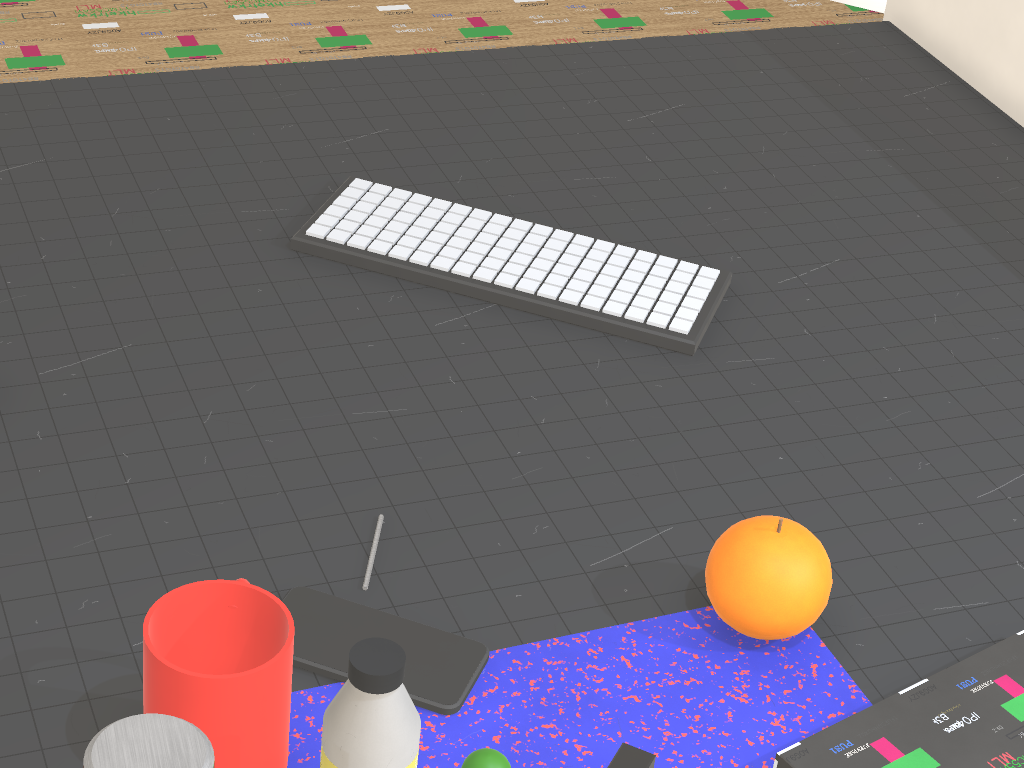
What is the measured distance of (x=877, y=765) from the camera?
119.2 cm

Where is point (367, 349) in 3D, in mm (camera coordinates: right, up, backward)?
(-115, 27, -1568)

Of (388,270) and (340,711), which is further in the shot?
(388,270)

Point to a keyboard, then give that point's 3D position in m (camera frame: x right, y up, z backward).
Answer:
[516,263], at (0.004, 0.102, -1.673)

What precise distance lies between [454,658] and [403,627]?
43 mm

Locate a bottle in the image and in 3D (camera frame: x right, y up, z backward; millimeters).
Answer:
(372, 712), at (-73, -173, -1038)

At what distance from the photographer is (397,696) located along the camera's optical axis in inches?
41.07

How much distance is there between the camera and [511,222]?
5.698 ft

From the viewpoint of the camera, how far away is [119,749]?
100.7 centimetres

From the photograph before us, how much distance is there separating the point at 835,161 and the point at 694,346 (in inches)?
16.48

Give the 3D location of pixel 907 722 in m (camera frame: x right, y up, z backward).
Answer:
(0.246, -0.211, -1.226)

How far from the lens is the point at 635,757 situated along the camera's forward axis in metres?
1.17

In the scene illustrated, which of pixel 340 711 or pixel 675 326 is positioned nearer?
pixel 340 711

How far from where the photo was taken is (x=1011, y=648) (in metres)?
1.30

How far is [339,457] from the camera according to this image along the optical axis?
4.736ft

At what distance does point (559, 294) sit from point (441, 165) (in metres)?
0.26

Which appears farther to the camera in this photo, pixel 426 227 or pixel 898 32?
pixel 898 32

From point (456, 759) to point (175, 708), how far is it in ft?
0.62

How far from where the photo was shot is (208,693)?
1.09 m
